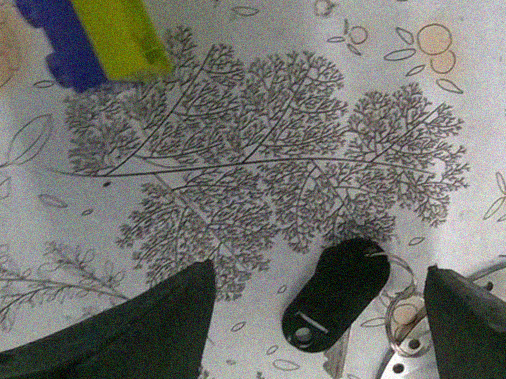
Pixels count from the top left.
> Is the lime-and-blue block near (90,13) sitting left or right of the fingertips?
From what I can see, left.
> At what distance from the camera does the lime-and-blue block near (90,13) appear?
It's 11.5 cm away.
